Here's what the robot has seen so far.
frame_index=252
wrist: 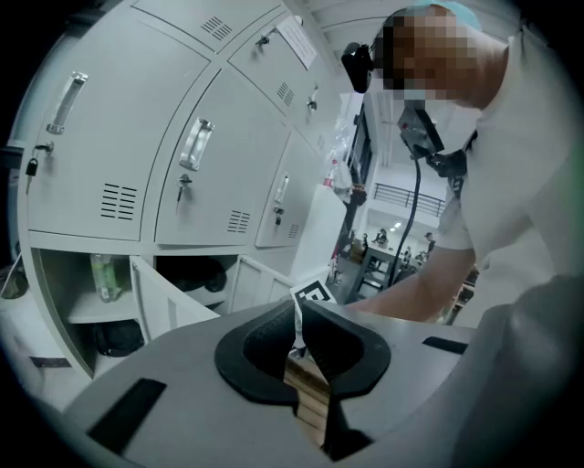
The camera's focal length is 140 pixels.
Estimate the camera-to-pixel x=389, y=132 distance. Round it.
134 inches.
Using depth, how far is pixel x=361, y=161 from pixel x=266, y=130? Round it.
182 inches.
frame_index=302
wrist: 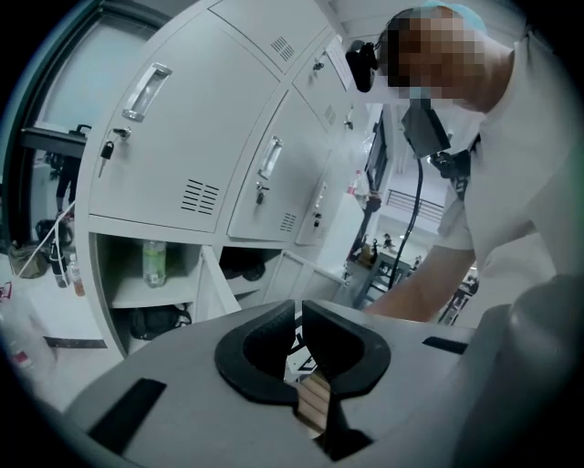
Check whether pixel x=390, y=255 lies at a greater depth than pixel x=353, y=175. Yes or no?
Yes.
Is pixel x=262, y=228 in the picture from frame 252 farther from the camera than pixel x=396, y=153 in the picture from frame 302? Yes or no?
No.
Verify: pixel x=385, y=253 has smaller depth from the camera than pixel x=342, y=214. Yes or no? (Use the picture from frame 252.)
No.
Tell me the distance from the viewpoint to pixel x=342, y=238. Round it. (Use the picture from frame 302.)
36 inches.
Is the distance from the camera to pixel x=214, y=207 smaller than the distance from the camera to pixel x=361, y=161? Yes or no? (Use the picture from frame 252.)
Yes.
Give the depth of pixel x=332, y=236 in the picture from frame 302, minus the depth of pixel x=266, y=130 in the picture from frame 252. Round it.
17 inches.
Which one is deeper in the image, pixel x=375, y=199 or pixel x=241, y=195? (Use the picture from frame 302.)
Pixel x=375, y=199.
